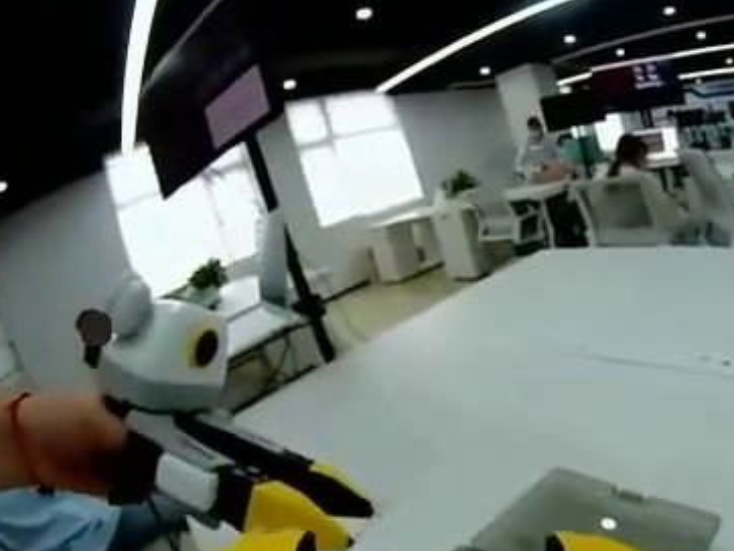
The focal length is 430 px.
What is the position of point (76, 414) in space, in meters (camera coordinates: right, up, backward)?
(-0.183, -0.074, -0.210)

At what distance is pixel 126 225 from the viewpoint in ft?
14.647

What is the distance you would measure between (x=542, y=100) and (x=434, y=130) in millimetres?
2773

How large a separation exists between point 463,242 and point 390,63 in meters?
2.920

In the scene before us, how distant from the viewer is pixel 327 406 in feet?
2.306

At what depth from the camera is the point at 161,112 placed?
1.069 meters

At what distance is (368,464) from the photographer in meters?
0.489

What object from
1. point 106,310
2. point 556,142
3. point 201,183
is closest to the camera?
point 106,310

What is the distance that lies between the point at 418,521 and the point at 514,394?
243 millimetres

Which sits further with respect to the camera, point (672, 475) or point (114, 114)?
point (114, 114)

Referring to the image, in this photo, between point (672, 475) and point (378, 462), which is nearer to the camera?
point (672, 475)

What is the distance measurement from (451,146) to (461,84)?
1.109m

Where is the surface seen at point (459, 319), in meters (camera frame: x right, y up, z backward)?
(0.198, -0.092, -0.905)

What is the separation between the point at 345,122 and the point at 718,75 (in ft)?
18.076

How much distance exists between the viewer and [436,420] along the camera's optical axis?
536 mm

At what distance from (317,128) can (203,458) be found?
5665mm

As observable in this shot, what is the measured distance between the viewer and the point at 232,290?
11.280ft

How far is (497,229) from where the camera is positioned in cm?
369.2

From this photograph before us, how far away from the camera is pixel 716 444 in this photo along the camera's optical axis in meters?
0.286

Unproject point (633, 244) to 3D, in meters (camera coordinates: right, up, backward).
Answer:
(1.317, 0.204, -1.857)

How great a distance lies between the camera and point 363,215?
562.6 centimetres

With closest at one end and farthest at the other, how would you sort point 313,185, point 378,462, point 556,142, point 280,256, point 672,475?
point 672,475
point 378,462
point 280,256
point 556,142
point 313,185

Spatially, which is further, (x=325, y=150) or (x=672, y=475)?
(x=325, y=150)
